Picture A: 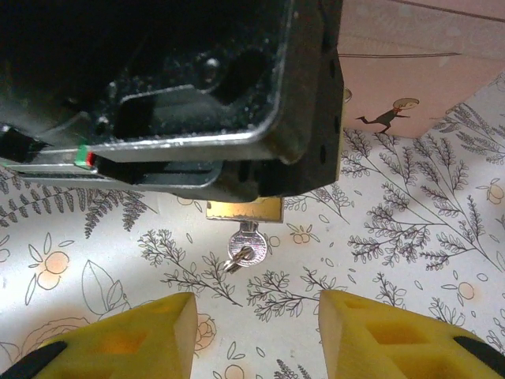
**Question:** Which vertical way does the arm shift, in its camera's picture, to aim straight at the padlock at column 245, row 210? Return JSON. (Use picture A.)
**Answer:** {"estimate": "up"}

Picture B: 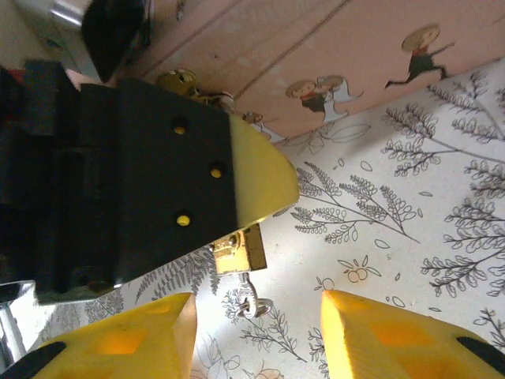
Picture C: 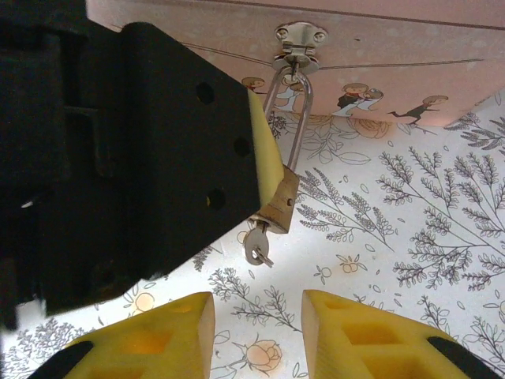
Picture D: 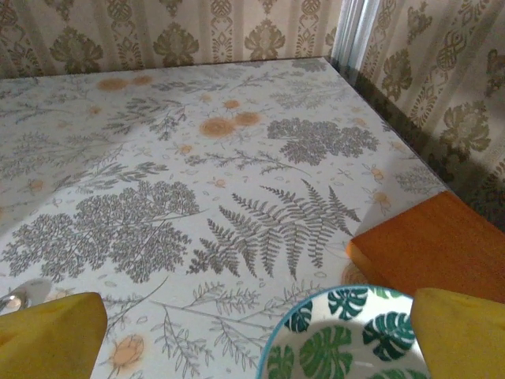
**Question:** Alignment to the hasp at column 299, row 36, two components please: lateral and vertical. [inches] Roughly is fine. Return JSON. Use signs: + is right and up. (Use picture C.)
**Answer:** {"right_in": 1, "up_in": 3}

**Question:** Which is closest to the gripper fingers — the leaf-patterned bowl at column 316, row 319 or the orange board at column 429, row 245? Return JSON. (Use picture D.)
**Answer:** {"estimate": "leaf-patterned bowl"}

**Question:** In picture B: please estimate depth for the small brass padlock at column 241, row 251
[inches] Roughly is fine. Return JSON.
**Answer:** {"estimate_in": 4}

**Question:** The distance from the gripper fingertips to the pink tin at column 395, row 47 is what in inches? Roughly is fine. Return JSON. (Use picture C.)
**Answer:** {"estimate_in": 5}

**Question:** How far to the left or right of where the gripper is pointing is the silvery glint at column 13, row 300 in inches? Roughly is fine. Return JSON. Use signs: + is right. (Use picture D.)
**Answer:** {"right_in": -7}

